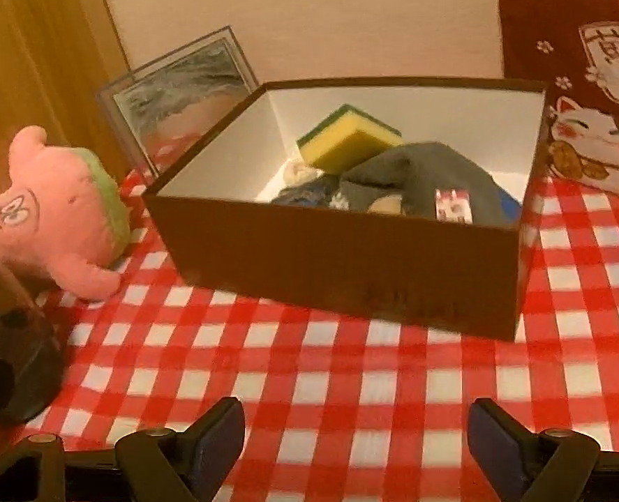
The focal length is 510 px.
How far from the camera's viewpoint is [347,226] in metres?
0.380

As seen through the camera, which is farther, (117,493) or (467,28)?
(467,28)

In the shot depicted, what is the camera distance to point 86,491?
0.269 ft

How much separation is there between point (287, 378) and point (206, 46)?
19.60 inches

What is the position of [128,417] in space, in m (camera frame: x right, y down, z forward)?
(-0.165, 0.146, 0.432)

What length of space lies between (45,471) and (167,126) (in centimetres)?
66.1

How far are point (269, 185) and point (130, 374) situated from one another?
297 mm

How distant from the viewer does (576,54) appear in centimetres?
42.6

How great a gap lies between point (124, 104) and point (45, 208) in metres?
0.202

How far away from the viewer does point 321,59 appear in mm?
737

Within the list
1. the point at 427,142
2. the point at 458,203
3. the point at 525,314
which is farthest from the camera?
the point at 427,142

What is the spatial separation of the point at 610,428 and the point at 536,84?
0.337 meters

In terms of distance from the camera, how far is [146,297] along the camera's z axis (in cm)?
55.0

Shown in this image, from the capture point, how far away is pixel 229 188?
0.592 meters

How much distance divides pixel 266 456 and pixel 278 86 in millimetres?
436

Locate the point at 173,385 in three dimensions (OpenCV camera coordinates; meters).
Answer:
(-0.124, 0.119, 0.449)

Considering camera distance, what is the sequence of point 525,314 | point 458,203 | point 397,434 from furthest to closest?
point 458,203, point 525,314, point 397,434

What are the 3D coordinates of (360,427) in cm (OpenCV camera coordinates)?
(3.7, 13.1, 37.1)

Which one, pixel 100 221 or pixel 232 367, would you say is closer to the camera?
pixel 232 367

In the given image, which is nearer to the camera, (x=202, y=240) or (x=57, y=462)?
(x=57, y=462)

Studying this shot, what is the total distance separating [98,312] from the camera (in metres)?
0.551

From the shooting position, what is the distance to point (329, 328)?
45.3 cm

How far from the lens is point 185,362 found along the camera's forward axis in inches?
18.32
